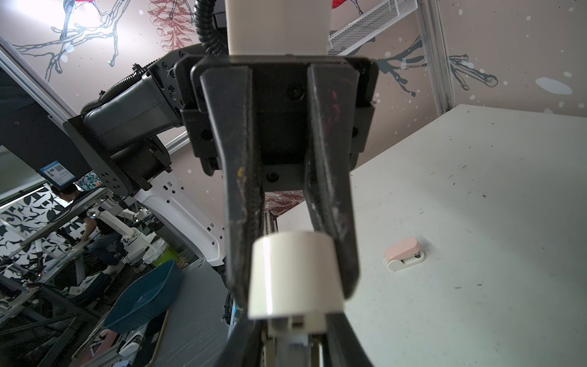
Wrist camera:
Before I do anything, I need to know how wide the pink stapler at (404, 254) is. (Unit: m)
approx. 0.044 meters
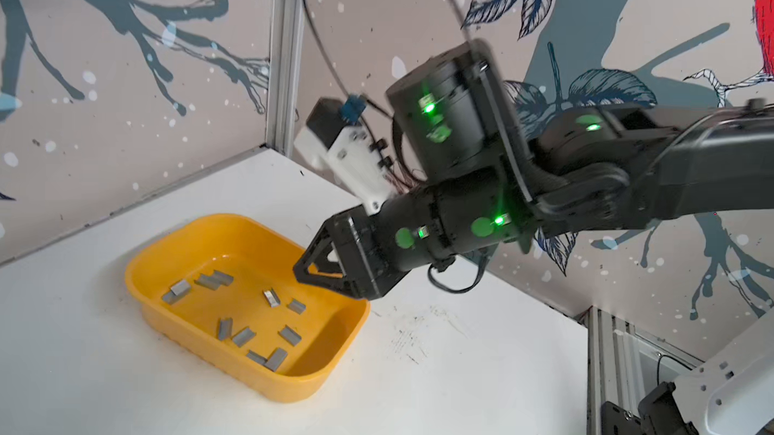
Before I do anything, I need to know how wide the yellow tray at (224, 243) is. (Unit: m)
approx. 0.168 meters
